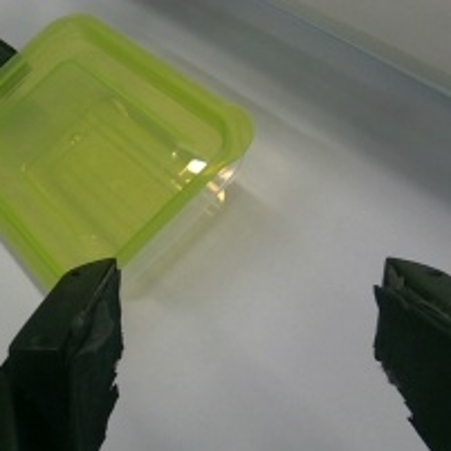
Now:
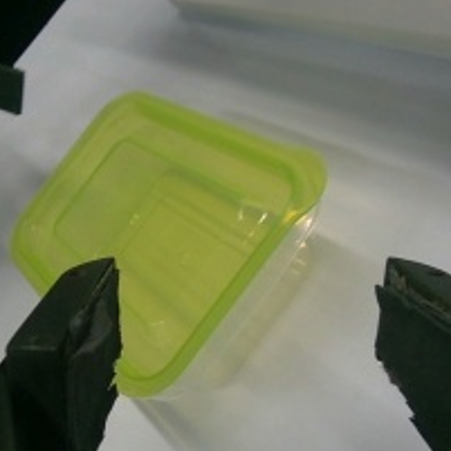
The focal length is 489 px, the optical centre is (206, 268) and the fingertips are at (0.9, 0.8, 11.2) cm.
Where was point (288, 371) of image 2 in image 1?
[196, 293]
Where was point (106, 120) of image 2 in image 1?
[52, 36]
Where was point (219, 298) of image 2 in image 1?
[145, 227]
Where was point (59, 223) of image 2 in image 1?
out of view
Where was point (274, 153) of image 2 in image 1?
[213, 107]
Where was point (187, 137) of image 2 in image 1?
[132, 73]
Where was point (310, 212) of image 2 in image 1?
[233, 163]
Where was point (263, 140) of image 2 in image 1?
[205, 93]
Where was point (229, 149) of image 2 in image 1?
[173, 93]
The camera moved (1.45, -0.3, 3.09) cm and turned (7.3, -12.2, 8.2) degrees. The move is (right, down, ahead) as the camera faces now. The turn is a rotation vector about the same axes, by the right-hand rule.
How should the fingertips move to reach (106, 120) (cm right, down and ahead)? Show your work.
Match in image 1: (52, 36)
Lens distortion: small
With the camera's turn undone = (52, 36) rotated by (-7.3, 12.2, -8.2) degrees = (141, 132)
Shift in x = 141 - 106 = 35 px
Pixels from centre = 141 - 206 = -65 px
Depth = (focal length × move right - pixels from centre × move ahead) / shift = (489 × 1.45 - (-65) × 3.09) / 35 = (709.05 - (-200.85)) / 35 = 909.9 / 35 = 26.0 cm
Right of the camera = (x - centre x) × depth / focal length = (106 - 206) × 26.0 / 489 = -5.3 cm
Down from the camera = (y - centre y) × depth / focal length = (120 - 268) × 26.0 / 489 = -7.9 cm
Offset = (right, down, depth) - fingertips = (-5.3, -7.9, 26.0) - (0.9, 0.8, 11.2) = (-6.2, -8.7, 14.8) cm
Would the fingertips close on that exact spot? no
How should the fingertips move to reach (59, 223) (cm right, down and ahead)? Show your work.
Match in image 1: out of view, so can't triangulate
Depth by eye ≈ 25.8 cm
Right of the camera = (x - centre x) × depth / focal length = (59 - 206) × 25.8 / 489 = -7.8 cm
Down from the camera = (y - centre y) × depth / focal length = (223 - 268) × 25.8 / 489 = -2.4 cm
Offset = (right, down, depth) - fingertips = (-7.8, -2.4, 25.8) - (0.9, 0.8, 11.2) = (-8.7, -3.2, 14.6) cm
Would the fingertips close on that exact spot? no
